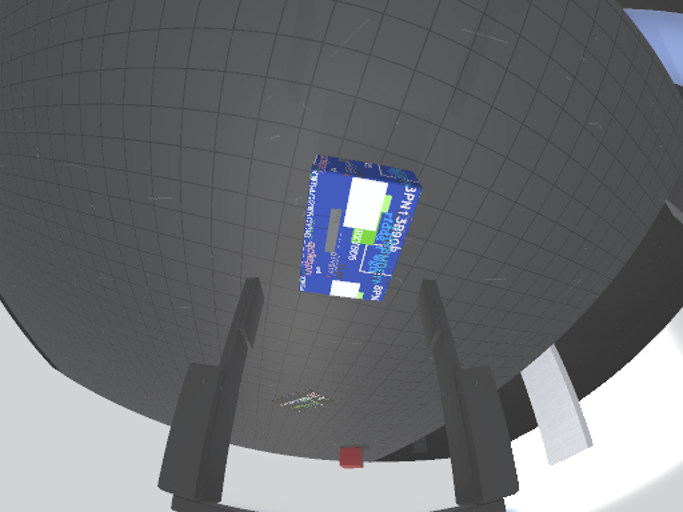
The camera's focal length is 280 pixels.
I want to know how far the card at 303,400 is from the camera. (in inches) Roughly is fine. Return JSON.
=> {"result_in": 15}
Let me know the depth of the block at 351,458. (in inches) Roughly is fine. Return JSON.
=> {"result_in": 22}
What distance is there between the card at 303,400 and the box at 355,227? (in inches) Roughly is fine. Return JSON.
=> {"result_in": 13}
